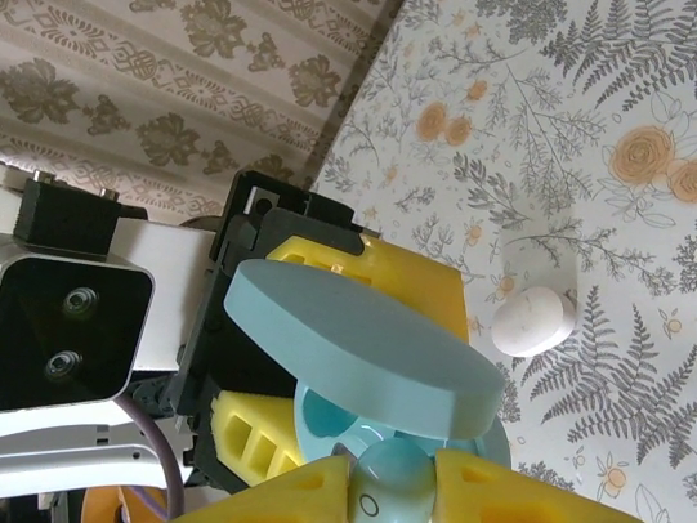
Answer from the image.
Prompt: is a 3 inches opening between the fingers wide enough for the white oval case at pixel (x=535, y=326)?
A) Yes B) No
Response: A

Prompt: Which side of the image would the white oval case at pixel (x=535, y=326) move toward on its way to the teal earbud, the left or the right?
A) right B) left
Response: B

Prompt: Which is it for the white oval case at pixel (x=535, y=326) to reach the teal earbud: farther from the camera, or closer to it?
A) farther B) closer
Response: B

